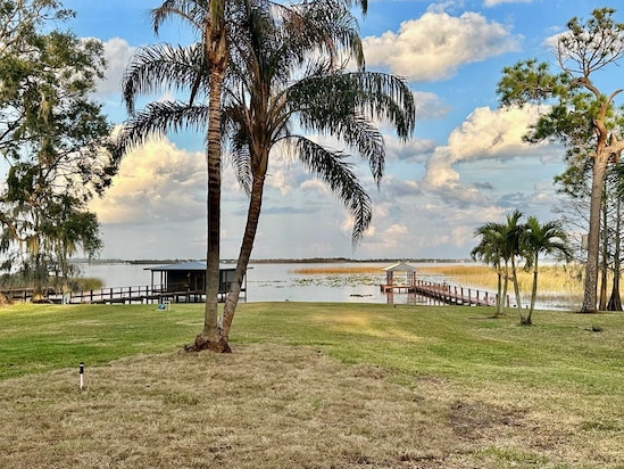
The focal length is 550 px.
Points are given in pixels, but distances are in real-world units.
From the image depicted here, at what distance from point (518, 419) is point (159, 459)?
3.88 m

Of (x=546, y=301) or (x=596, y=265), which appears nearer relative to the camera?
(x=596, y=265)

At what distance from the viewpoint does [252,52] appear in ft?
32.5

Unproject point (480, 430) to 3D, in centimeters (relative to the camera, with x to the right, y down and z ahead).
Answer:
(173, 202, 569)

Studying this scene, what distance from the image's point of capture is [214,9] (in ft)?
29.5

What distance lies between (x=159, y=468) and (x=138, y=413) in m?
1.68

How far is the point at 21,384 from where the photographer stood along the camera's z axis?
7392 mm

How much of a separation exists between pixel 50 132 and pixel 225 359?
53.4 ft

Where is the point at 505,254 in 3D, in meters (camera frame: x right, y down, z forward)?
(6.40, 0.66, 18.31)

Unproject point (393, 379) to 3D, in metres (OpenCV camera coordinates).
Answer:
(1.20, 2.13, 8.09)

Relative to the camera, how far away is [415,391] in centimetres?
739

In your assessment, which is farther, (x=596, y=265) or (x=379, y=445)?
(x=596, y=265)

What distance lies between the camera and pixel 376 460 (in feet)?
15.5

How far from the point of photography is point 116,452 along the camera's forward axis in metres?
4.77

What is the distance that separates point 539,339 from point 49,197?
19230 millimetres

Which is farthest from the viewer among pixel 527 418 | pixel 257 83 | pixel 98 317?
pixel 98 317

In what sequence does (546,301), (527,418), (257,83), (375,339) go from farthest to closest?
1. (546,301)
2. (375,339)
3. (257,83)
4. (527,418)

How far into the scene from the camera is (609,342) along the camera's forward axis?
44.7 ft

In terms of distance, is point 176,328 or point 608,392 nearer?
point 608,392

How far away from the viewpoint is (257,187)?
10.3 metres

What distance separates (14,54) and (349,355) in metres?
19.5

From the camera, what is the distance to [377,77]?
31.7 ft

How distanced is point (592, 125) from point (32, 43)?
910 inches
